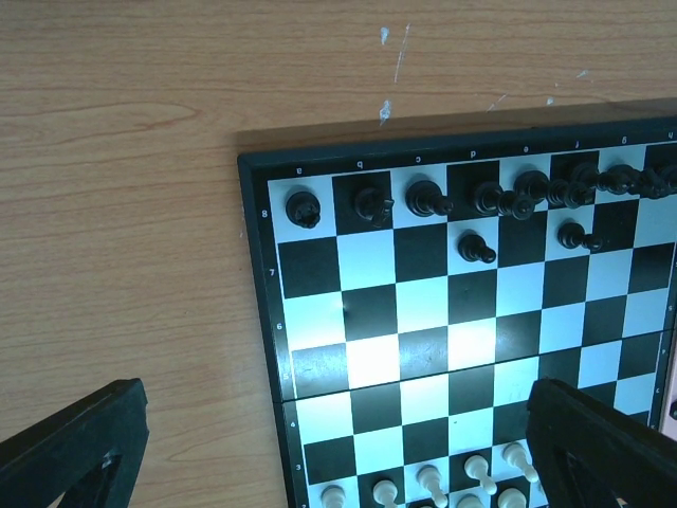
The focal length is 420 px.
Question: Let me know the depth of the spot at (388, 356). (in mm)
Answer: Around 247 millimeters.

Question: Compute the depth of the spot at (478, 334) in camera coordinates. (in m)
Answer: Around 0.254 meters.

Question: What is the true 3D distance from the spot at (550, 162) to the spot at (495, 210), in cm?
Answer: It comes to 4.5 centimeters.

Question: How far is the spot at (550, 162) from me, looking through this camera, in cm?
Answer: Maybe 23.3 centimeters.

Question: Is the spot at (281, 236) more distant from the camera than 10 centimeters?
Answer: Yes.

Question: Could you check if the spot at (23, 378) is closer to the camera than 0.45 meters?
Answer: Yes.

